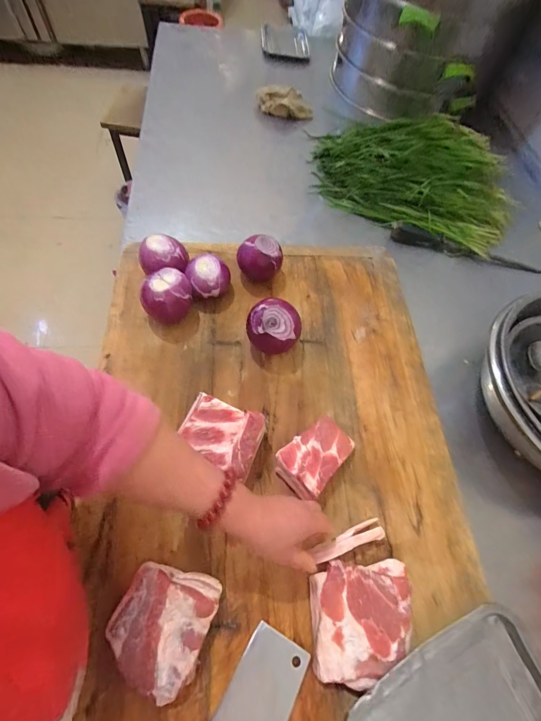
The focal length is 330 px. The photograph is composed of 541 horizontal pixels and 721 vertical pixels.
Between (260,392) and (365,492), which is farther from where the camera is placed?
(260,392)

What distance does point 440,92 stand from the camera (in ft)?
3.231

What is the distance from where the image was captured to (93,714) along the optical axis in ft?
1.195

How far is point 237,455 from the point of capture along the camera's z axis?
0.463m

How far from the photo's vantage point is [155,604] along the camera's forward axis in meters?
0.379

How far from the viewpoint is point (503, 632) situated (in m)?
0.414

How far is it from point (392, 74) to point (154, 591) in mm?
1477

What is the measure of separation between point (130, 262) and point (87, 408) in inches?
17.92

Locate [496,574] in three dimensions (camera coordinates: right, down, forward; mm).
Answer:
(454, 430, 659)

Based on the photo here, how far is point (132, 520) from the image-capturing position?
447 mm

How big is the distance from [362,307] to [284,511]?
427 mm

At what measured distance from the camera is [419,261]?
0.845 m

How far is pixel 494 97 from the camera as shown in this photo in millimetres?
1170

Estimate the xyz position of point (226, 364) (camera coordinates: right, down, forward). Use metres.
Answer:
(-0.078, 0.007, 0.581)

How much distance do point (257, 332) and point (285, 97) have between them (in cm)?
93.2

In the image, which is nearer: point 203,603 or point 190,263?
point 203,603

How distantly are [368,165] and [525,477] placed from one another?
79.9 centimetres

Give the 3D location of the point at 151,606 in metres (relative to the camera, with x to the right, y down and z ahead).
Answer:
(-0.137, 0.283, 0.377)

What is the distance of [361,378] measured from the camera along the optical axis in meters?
0.583

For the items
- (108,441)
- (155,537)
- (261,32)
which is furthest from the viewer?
(261,32)

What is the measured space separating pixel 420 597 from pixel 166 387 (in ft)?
1.556

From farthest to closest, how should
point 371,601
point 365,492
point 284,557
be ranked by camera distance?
point 365,492 > point 371,601 > point 284,557
